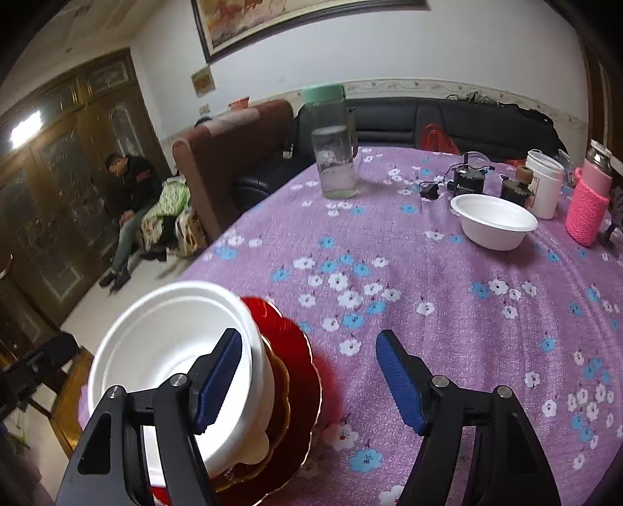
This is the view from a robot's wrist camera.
Operator: Compared with the spot at (118, 163), is the spot at (285, 453) closer to the camera?
1) No
2) Yes
Robot: 2
Operator: Seen from the camera, which is farther off, the spot at (412, 155) or the spot at (465, 381)?
1) the spot at (465, 381)
2) the spot at (412, 155)
Robot: 2
Operator: distance camera the spot at (166, 105)
1) 1.234 metres
2) 2.005 metres
3) 3.258 metres
Robot: 2
